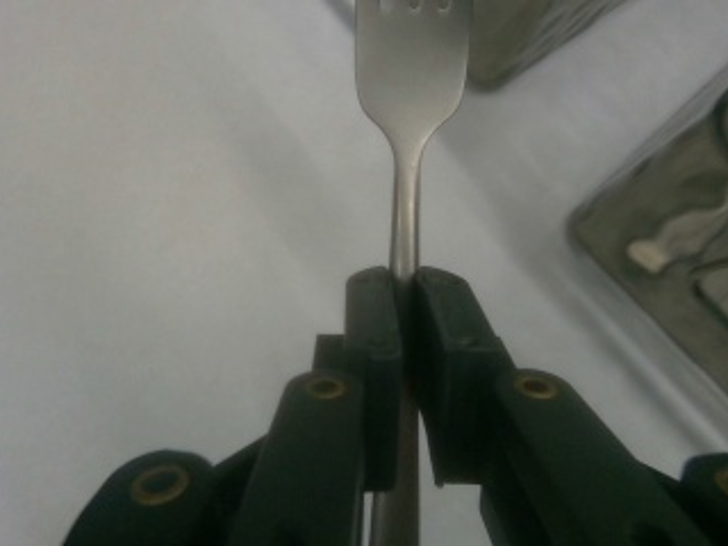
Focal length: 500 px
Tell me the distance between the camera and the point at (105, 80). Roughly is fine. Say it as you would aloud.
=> one hundred eighty-four millimetres
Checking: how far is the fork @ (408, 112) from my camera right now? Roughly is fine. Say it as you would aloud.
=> eighty-eight millimetres
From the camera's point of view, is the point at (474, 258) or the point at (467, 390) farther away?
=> the point at (474, 258)
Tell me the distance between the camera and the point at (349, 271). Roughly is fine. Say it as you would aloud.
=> one hundred seventy-six millimetres
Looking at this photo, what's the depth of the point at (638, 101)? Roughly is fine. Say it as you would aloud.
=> one hundred ninety-nine millimetres
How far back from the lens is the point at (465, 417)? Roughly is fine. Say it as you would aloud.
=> seventy-two millimetres
